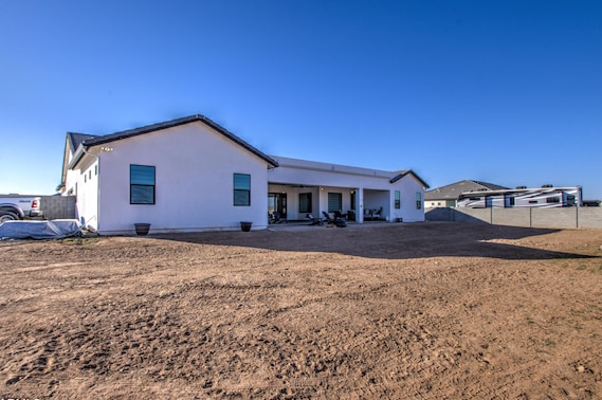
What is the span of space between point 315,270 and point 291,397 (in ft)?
15.3

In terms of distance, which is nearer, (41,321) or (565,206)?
(41,321)

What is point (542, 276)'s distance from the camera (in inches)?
276

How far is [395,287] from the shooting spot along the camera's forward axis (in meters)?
5.77

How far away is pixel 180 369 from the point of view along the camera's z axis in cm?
284

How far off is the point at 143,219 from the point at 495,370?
12.4 meters

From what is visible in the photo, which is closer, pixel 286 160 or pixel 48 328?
pixel 48 328

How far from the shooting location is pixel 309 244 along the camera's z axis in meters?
11.3

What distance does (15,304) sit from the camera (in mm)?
4447

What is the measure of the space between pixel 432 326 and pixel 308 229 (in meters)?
12.5

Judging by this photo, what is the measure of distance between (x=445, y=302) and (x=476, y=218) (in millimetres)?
27496

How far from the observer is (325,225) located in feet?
61.3

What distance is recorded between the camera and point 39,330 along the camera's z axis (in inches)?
139

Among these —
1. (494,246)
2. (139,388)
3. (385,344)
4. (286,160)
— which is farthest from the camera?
(286,160)

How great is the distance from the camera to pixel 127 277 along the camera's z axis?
20.0 feet

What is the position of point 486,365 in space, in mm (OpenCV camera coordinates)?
(1752, 1567, 3038)

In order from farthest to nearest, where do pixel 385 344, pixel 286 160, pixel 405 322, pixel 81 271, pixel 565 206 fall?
pixel 565 206
pixel 286 160
pixel 81 271
pixel 405 322
pixel 385 344

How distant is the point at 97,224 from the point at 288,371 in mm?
11553

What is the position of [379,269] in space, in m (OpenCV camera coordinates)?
(1.79, 1.58, 7.36)

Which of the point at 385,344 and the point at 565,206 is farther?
the point at 565,206

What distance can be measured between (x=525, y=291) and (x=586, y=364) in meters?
2.90

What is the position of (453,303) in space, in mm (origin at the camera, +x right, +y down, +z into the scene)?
(2354, 1593, 4963)

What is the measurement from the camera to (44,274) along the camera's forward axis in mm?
6296
